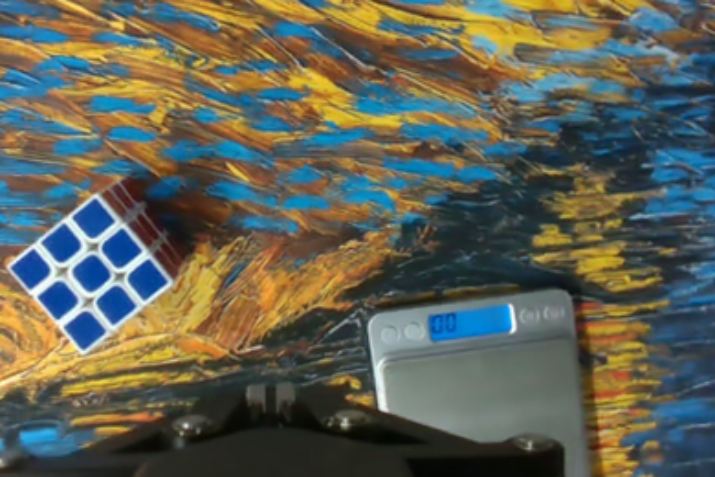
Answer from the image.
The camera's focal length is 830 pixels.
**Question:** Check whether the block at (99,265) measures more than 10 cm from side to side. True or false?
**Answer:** false

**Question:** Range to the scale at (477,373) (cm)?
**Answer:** It's about 42.7 cm away.

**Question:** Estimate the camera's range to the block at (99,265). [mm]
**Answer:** It's 376 mm away.

